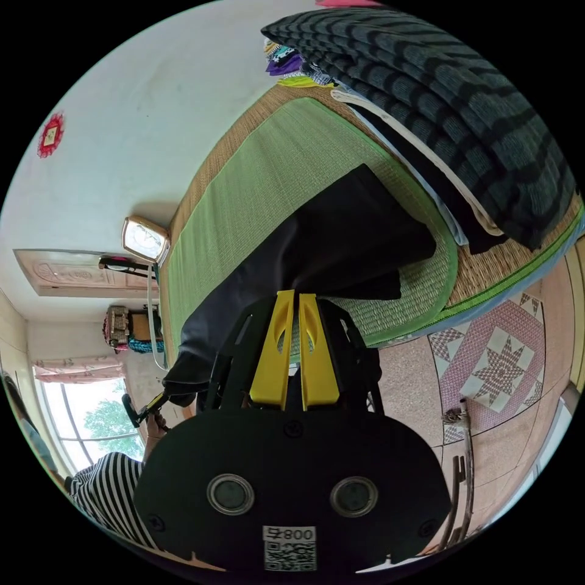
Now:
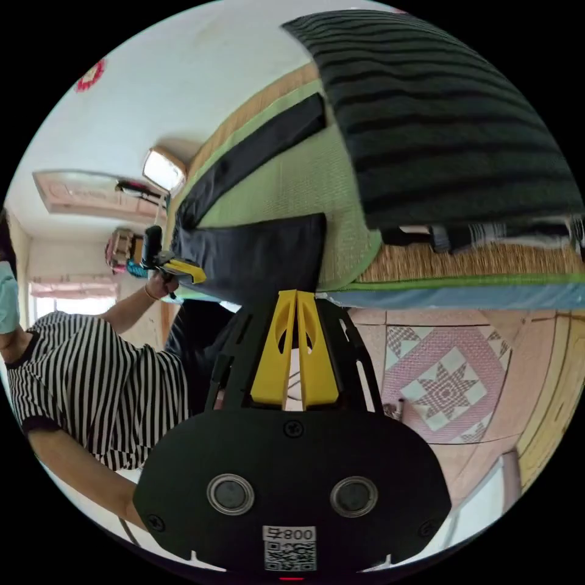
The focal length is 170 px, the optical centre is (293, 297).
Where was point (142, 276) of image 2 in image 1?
[146, 351]
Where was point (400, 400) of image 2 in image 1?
[461, 401]
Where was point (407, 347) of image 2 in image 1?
[454, 347]
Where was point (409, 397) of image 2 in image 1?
[469, 393]
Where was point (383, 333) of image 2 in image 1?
[427, 344]
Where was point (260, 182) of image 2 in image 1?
[266, 221]
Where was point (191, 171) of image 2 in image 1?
[174, 233]
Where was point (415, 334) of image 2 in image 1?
[458, 332]
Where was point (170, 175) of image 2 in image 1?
[153, 243]
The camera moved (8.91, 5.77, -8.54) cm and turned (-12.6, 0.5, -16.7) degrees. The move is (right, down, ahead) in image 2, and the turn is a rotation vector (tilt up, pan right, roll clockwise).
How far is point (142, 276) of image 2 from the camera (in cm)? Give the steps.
In image 1: (146, 351)
Lens distortion: too large to triangulate
Estimated depth ≈ 243.0 cm
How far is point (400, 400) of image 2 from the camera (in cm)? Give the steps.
In image 1: (461, 401)
Lens distortion: too large to triangulate
Estimated depth ≈ 67.6 cm
